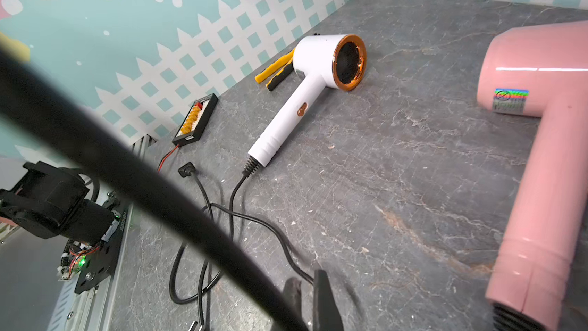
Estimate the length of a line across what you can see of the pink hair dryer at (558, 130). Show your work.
Physical span ≈ 21.4 cm
Opposite edges: (558, 23), (558, 320)
Apparent span = 320 - 23 = 297 px
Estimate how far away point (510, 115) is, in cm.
24.2
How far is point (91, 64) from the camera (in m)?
0.539
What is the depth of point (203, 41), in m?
0.602
